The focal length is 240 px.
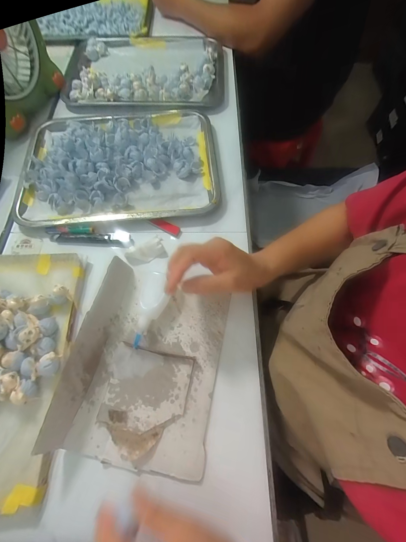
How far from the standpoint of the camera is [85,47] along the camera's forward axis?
592mm

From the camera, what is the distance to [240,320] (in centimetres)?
35.8

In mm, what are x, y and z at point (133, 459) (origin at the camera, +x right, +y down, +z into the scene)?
(-79, 215, 277)

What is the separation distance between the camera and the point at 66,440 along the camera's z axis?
0.940ft

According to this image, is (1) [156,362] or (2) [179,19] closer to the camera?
(1) [156,362]

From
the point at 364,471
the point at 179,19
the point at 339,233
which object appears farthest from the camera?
the point at 179,19

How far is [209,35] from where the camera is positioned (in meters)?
0.681

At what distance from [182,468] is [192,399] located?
0.070 metres

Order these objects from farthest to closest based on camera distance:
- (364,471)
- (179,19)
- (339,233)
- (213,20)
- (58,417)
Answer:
(179,19), (213,20), (339,233), (58,417), (364,471)

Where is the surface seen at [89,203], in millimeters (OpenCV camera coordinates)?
(-196, -116, 423)

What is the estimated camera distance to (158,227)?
16.05 inches

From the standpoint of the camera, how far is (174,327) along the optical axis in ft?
1.128

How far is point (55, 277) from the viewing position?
0.363m

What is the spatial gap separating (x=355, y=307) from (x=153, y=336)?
0.247m

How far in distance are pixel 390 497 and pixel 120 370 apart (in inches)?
11.19

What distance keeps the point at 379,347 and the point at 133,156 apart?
461 mm

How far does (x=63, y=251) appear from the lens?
0.398 m

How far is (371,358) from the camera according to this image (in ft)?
0.717

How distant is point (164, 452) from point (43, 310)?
0.801 ft

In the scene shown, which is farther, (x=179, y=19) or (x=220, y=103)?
(x=179, y=19)

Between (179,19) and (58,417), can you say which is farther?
(179,19)

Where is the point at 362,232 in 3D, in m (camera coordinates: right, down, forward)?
(0.231, -0.055, 0.353)

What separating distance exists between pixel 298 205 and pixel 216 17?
56.6 cm
